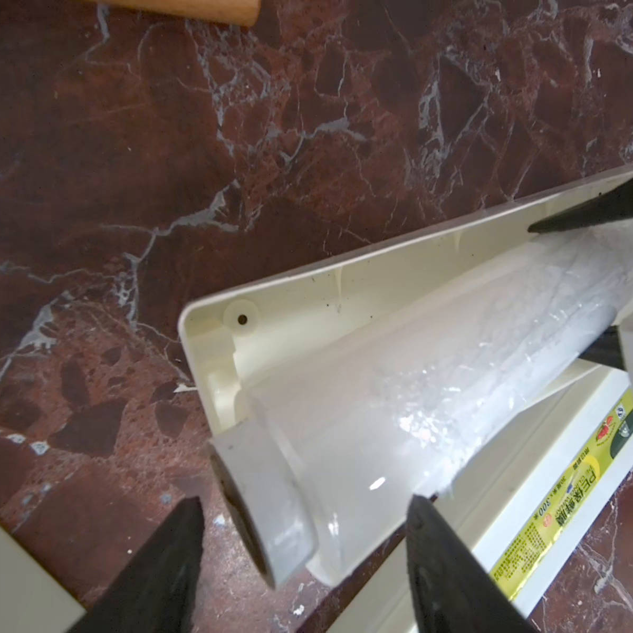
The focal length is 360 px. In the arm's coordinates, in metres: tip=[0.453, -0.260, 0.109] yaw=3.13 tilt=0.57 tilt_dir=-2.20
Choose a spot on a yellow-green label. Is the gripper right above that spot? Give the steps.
Yellow-green label: pixel (538, 535)
Where the gripper would land: (303, 515)
Offset right in the picture ≈ 0.180 m
Offset up in the picture ≈ -0.081 m
Picture right, in the arm's axes = (cos(yaw), sin(yaw)) = (cos(3.13), sin(3.13)) = (-1.000, 0.012)
Picture up, in the arm's axes = (-sin(yaw), cos(yaw)) = (-0.012, -1.000)
Move = offset right × picture right + offset up × picture up = 0.180 × (-1.000, 0.012) + (-0.081) × (-0.012, -1.000) = (-0.179, 0.083) m
Goal = tip + move = (0.453, -0.260) + (-0.179, 0.083) = (0.274, -0.177) m
Length of the move = √((-0.179)² + 0.083²) = 0.197 m
Lined up (within 0.02 m)? 0.197 ≥ 0.02, so no
